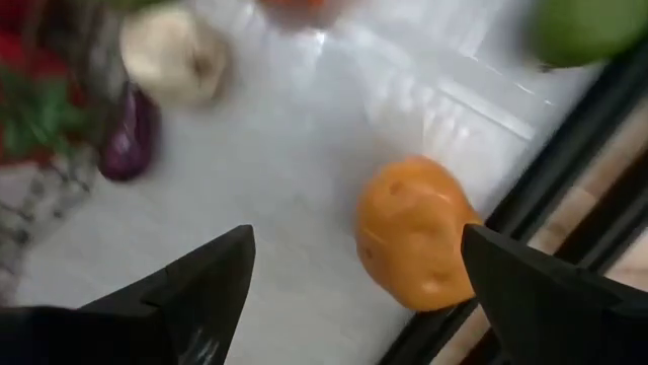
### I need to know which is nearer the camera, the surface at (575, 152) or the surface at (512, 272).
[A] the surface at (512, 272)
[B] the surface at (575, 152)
A

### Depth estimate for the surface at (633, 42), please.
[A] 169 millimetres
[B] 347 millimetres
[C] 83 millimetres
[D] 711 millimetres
A

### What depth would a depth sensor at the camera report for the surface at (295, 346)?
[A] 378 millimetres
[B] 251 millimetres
B

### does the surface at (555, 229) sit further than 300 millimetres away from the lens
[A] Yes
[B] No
B

